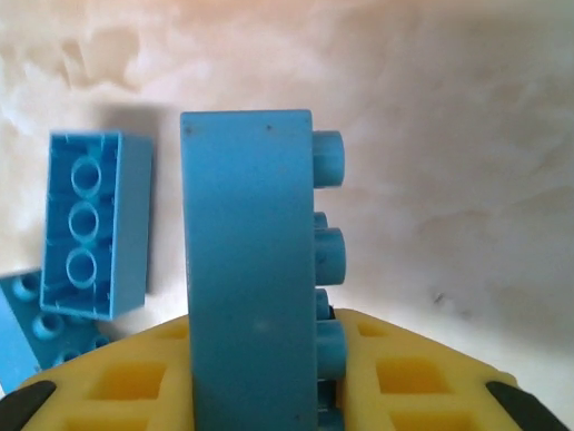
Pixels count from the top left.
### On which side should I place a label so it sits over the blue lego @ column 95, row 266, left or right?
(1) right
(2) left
2

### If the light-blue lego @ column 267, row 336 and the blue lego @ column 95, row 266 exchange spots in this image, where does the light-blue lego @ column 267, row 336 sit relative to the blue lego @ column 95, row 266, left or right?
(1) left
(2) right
1

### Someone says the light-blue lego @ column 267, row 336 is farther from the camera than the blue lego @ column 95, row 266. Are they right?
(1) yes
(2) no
2

